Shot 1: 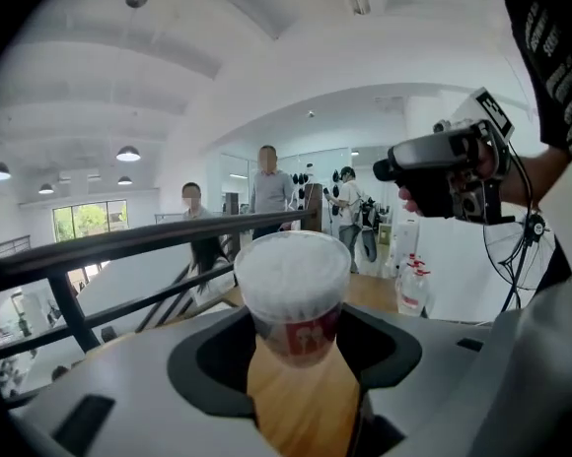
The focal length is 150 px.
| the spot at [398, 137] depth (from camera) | 2.30 meters |
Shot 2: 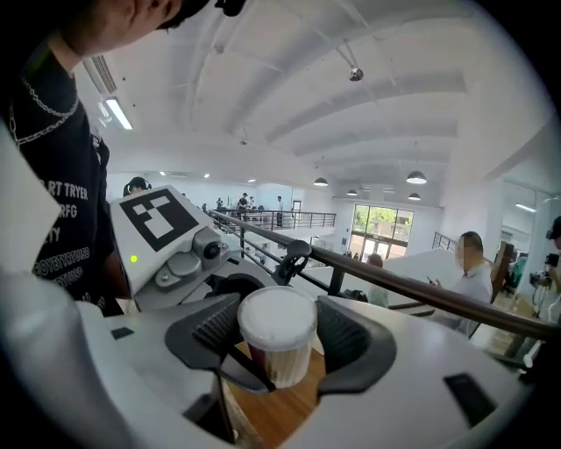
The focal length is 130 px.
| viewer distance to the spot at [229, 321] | 0.07 meters |
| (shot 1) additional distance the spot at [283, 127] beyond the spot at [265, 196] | 1.88 meters |
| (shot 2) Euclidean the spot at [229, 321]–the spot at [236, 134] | 5.09 meters |
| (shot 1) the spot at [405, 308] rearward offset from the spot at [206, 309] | 0.67 meters |
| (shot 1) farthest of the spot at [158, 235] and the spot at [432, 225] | the spot at [432, 225] |
